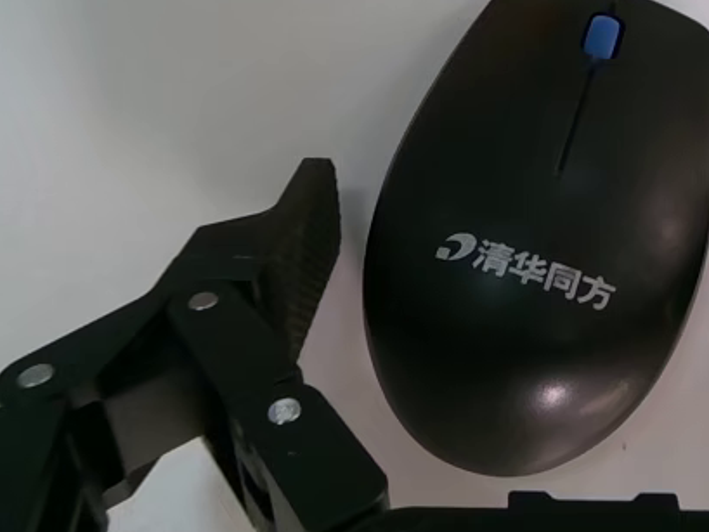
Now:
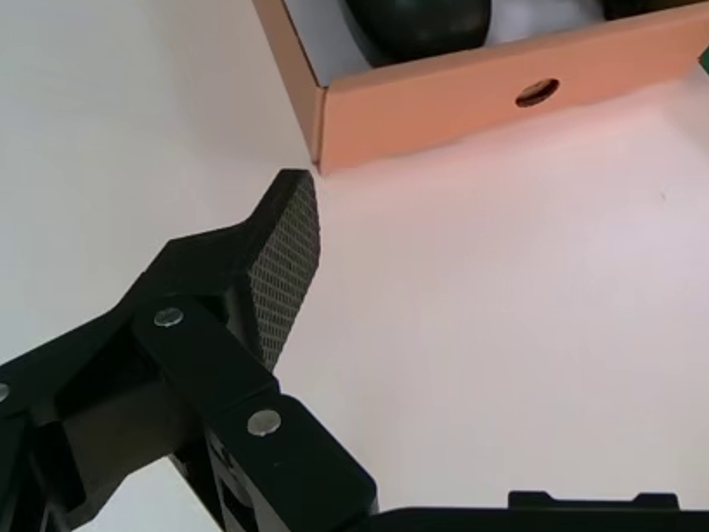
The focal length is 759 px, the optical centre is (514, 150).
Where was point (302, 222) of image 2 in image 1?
on the gripper
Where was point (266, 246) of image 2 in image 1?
on the gripper
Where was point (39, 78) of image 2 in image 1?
out of view
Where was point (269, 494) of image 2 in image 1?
on the gripper
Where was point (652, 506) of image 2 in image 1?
on the gripper
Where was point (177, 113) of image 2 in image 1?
out of view
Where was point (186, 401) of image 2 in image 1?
on the gripper
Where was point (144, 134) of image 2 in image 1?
out of view
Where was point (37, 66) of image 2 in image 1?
out of view
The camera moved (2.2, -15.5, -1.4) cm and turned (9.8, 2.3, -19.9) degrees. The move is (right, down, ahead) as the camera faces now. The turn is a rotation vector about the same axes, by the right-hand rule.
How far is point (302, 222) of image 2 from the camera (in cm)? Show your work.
Match in image 1: it moves with the camera, so can't triangulate
Estimated depth ≈ 13.7 cm
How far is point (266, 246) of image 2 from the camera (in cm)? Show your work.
Match in image 1: it moves with the camera, so can't triangulate
Estimated depth ≈ 11.7 cm
